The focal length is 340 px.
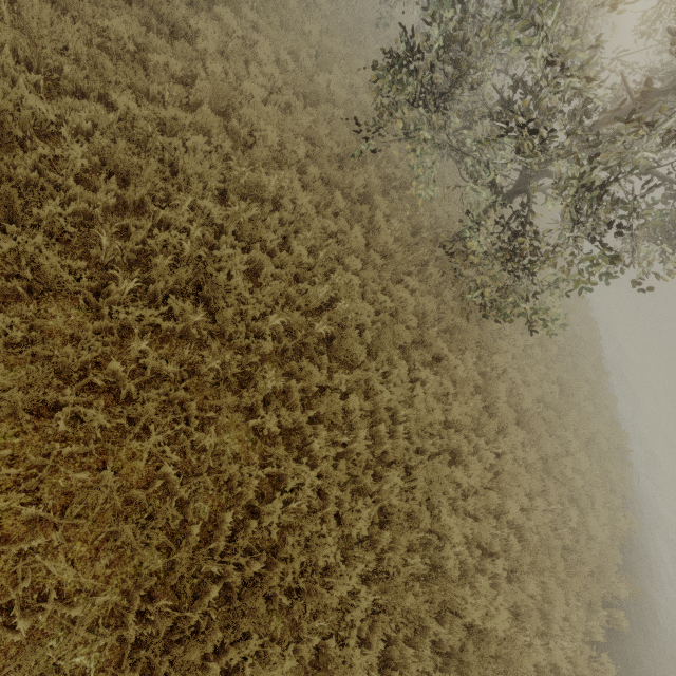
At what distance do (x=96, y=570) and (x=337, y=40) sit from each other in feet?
52.3

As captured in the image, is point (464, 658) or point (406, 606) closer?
point (406, 606)

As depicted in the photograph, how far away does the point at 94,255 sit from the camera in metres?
4.57

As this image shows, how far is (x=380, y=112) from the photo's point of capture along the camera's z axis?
24.4ft

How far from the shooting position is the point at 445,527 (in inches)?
245

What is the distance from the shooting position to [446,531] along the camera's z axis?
20.6ft

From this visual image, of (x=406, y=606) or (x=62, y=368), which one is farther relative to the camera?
(x=406, y=606)

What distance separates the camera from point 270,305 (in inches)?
241

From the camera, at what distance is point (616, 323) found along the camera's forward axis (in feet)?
96.7

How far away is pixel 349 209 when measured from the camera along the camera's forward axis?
911 centimetres

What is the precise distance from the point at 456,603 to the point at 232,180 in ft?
27.3

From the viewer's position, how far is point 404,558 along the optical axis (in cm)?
590

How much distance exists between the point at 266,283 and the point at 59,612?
15.7 ft

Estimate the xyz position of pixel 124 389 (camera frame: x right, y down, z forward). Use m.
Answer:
(-2.68, 0.64, 4.23)

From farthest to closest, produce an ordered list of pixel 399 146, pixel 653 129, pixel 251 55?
pixel 399 146
pixel 251 55
pixel 653 129

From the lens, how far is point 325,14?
1370 centimetres

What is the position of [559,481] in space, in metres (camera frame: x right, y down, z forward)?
(6.72, 4.34, 10.26)

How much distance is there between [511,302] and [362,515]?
5.52 metres

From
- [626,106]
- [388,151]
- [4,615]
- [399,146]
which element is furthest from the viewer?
[399,146]

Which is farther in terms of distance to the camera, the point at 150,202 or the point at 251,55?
the point at 251,55

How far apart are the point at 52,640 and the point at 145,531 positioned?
105 cm

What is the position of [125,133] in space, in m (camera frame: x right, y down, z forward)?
(-3.35, -3.22, 5.32)

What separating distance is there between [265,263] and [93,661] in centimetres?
547
